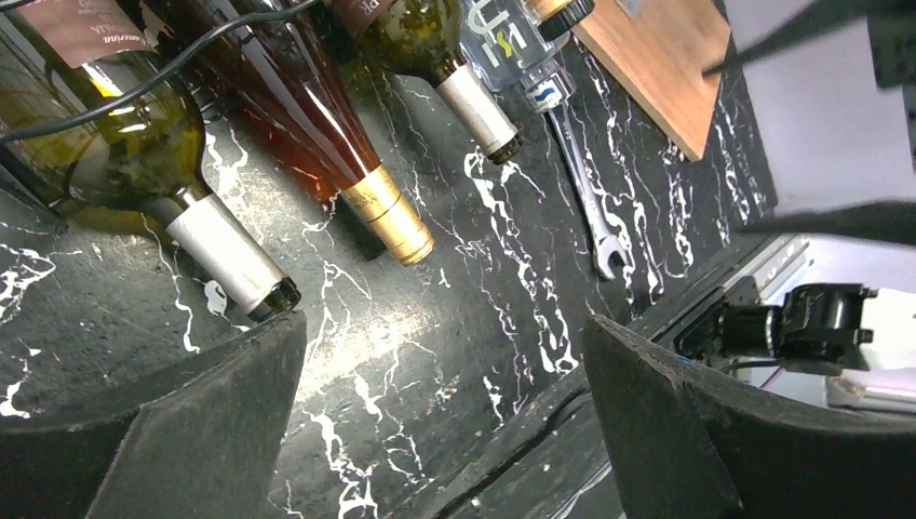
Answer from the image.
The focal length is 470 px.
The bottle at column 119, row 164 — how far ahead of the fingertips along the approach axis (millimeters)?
Around 78 millimeters
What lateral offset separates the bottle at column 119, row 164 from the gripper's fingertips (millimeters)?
140 millimeters left
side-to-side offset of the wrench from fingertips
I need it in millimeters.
159 millimeters right
